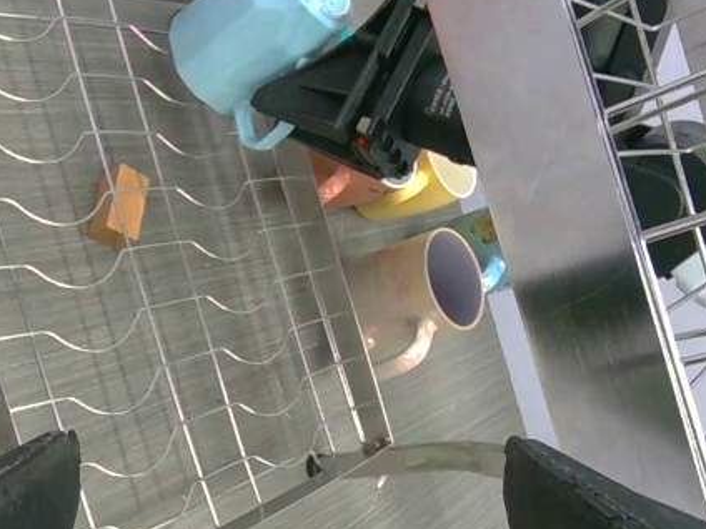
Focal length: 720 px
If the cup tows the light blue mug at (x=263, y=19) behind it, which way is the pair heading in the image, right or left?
Right
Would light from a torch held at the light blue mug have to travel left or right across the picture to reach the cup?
Right
